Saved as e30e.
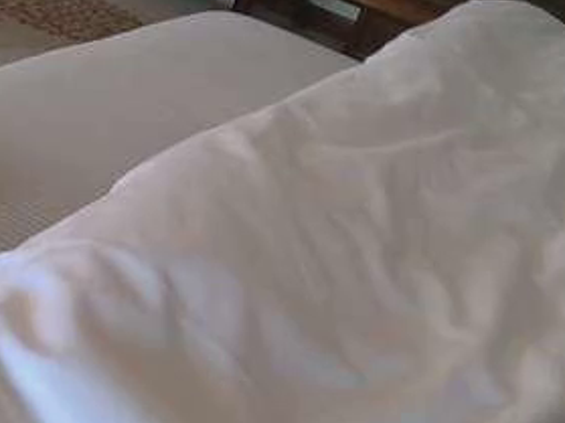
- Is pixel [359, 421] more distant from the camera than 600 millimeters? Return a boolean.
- false
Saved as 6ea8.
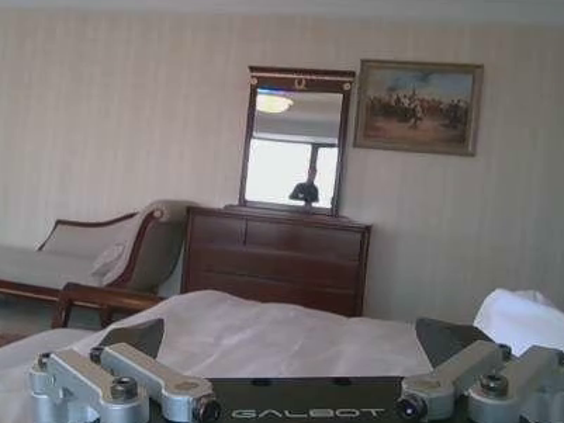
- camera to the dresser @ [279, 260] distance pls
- 3376 millimeters
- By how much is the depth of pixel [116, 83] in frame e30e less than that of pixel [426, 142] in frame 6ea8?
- 2555 millimeters
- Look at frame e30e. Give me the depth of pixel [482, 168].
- 745 millimeters
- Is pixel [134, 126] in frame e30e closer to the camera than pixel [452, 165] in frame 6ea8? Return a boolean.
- true
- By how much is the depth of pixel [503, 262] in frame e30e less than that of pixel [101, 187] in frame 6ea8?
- 3450 millimeters
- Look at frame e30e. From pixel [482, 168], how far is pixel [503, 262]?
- 162 millimeters
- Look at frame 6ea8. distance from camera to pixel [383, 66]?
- 3720 millimeters
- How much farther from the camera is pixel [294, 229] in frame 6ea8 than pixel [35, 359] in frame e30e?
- 3064 millimeters
